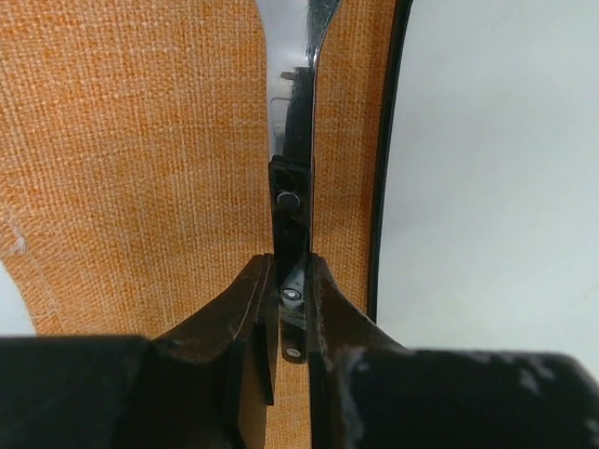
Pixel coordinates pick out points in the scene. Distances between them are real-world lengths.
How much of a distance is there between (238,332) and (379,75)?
3.59 inches

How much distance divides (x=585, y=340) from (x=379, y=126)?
162 millimetres

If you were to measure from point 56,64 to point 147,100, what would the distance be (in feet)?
0.08

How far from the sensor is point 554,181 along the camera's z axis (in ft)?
0.50

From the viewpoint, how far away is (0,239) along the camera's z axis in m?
0.14

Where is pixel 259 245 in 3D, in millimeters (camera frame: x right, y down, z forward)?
(-15, 7, 155)

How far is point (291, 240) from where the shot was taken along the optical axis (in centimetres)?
12.7

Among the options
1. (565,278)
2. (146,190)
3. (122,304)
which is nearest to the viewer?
(146,190)

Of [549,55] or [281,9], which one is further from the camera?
[549,55]

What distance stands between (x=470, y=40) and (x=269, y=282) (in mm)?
88

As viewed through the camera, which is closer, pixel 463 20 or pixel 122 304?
pixel 463 20

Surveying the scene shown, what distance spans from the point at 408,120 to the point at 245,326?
81 mm

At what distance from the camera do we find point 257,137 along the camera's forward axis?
134 mm

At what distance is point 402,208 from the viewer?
0.15 metres

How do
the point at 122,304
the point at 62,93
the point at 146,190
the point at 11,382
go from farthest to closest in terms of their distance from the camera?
1. the point at 122,304
2. the point at 146,190
3. the point at 62,93
4. the point at 11,382

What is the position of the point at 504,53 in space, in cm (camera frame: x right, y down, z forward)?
(6.0, -5.0, 12.1)

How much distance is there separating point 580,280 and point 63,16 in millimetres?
213

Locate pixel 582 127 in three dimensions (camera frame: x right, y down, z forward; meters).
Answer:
(0.096, -0.033, 0.140)

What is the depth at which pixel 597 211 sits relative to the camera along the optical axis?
6.40 inches

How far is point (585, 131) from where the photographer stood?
0.465ft

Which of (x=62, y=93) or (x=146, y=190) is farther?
(x=146, y=190)

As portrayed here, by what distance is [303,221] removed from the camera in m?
0.12

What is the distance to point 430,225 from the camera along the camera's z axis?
0.15 metres
